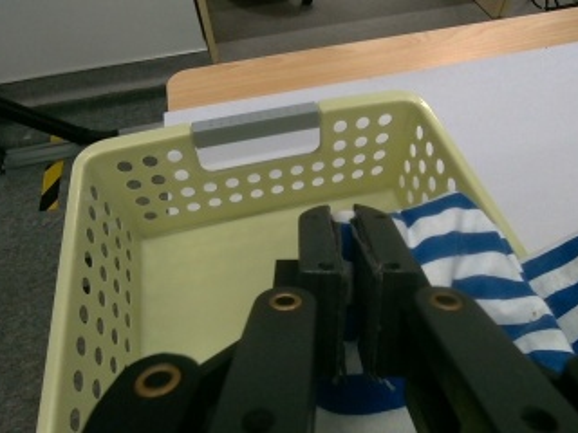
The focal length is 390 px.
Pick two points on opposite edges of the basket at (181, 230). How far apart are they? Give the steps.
Actual size ≈ 21.8 cm
Opposite edges: (54, 300), (451, 140)
Apparent size = √((451 - 54)² + (300 - 140)²) = 428 px
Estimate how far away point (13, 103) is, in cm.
105.7
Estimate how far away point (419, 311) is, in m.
0.070
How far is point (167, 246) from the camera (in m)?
0.281
